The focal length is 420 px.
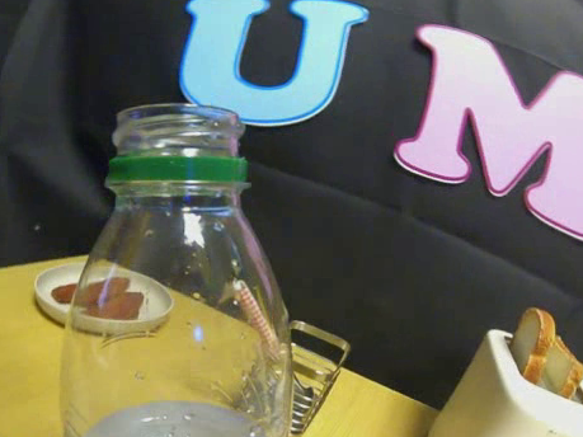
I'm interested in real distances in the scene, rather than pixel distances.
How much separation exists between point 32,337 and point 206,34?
65.5 cm

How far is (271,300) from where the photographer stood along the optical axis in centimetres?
9.7

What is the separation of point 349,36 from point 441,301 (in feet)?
1.577

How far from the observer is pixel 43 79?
834 mm

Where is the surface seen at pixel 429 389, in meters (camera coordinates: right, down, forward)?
(0.226, 0.277, 0.564)

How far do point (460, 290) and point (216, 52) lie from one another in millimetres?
594

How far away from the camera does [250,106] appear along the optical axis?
67.4cm

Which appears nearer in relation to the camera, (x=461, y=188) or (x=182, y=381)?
(x=182, y=381)

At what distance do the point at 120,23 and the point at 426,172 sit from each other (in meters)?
0.715

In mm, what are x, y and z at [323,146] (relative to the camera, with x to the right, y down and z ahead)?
(52, -126, 633)

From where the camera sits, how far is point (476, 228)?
1.827 feet

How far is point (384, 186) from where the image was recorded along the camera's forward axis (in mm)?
601

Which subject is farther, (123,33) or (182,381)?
(123,33)

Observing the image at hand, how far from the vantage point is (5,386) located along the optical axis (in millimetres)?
289

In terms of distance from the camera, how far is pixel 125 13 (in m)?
0.778

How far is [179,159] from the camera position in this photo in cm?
9.0

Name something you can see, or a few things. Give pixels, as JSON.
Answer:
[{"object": "water bottle", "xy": [177, 390]}]

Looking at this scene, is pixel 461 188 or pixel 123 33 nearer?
pixel 461 188
